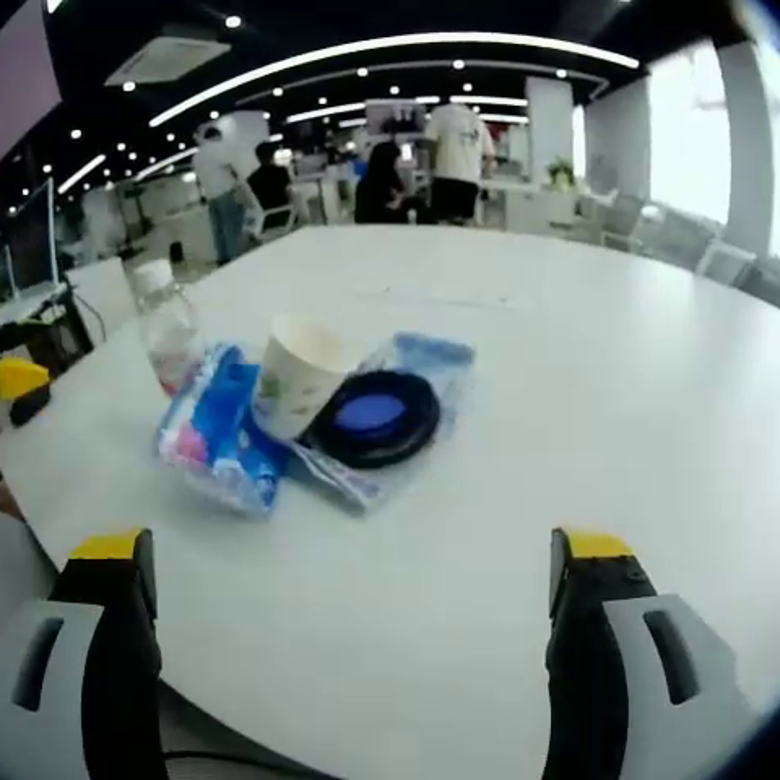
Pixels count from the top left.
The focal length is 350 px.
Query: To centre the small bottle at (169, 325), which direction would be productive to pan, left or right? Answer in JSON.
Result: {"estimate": "left"}
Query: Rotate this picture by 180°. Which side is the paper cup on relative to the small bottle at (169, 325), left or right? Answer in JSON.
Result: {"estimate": "left"}
